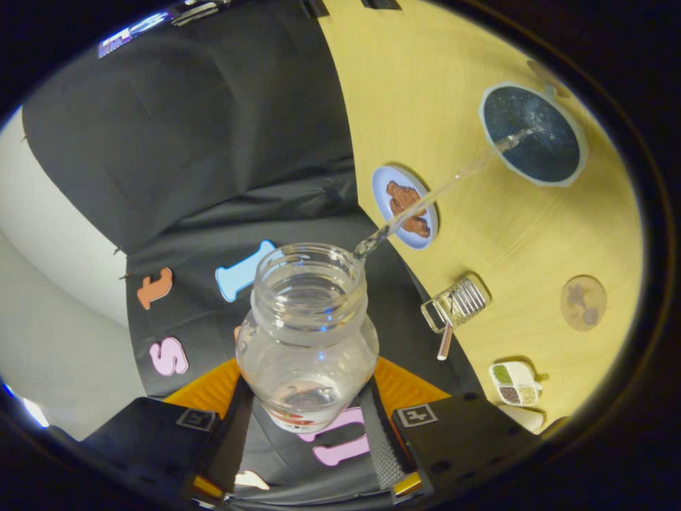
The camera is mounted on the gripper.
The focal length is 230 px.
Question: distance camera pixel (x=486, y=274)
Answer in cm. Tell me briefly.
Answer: Pixel (x=486, y=274) is at a depth of 33.5 cm.

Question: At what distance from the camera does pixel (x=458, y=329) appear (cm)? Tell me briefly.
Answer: From the lens, pixel (x=458, y=329) is about 51.1 cm away.

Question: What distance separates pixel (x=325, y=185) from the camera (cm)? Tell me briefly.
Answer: Relative to the camera, pixel (x=325, y=185) sits at a depth of 101.2 cm.

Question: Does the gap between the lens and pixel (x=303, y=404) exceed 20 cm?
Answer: No

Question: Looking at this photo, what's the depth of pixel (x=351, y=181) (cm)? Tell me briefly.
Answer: Measured from the camera, pixel (x=351, y=181) is 98.2 cm away.

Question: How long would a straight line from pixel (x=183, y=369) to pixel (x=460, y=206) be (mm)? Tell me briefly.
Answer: The vector from pixel (x=183, y=369) to pixel (x=460, y=206) has a length of 1144 mm.

